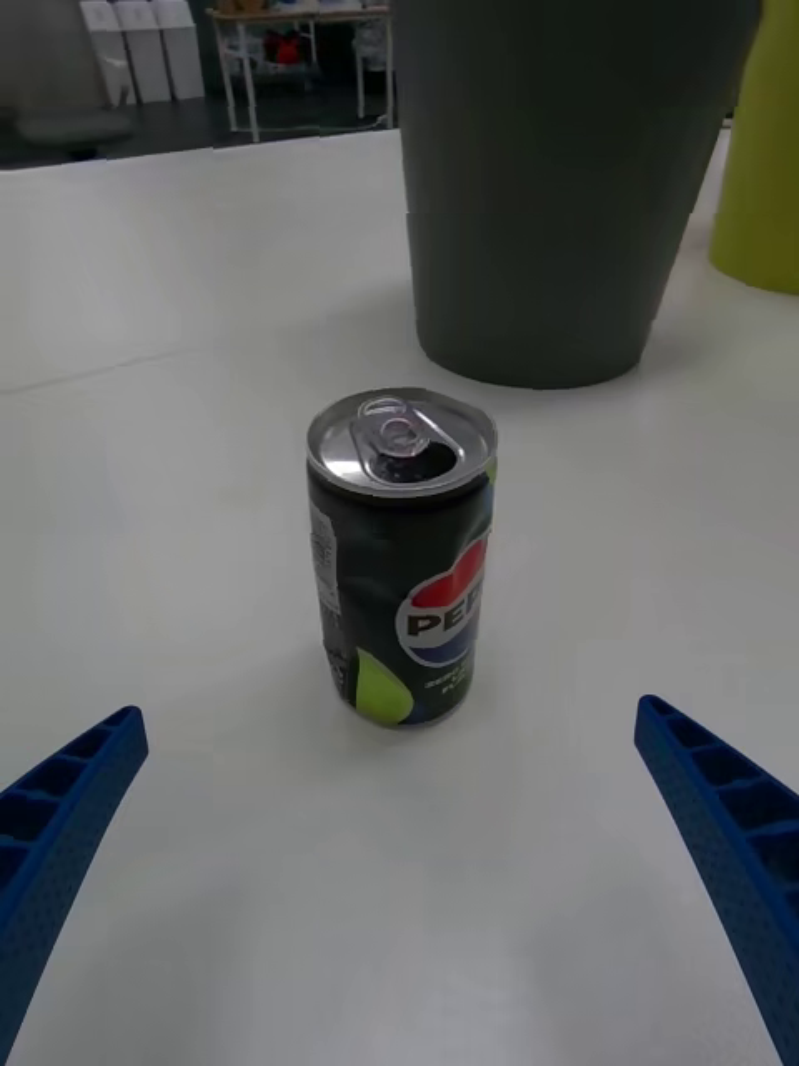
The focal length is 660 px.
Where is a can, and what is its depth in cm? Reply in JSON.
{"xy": [400, 508], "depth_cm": 16.5}
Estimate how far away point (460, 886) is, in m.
0.189
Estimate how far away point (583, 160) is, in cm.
31.4
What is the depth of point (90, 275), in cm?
55.2
